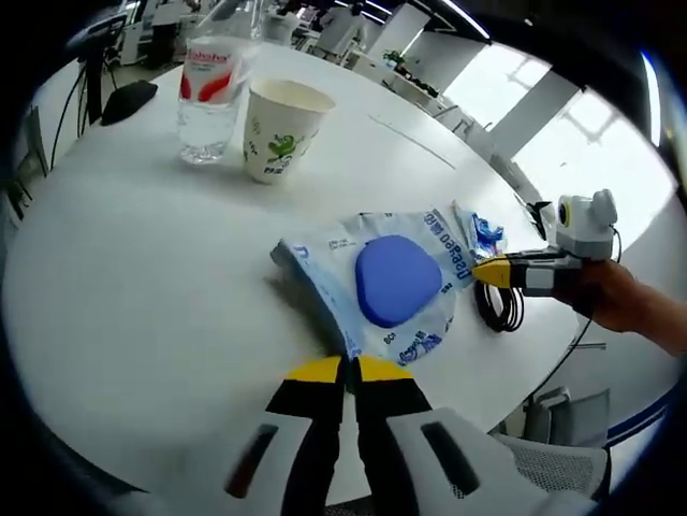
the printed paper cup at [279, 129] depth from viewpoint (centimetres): 14.0
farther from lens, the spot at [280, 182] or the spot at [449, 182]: spot at [449, 182]
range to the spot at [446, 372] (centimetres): 18.0
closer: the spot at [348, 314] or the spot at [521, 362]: spot at [348, 314]
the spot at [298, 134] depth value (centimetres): 15.1
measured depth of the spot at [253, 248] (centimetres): 15.4
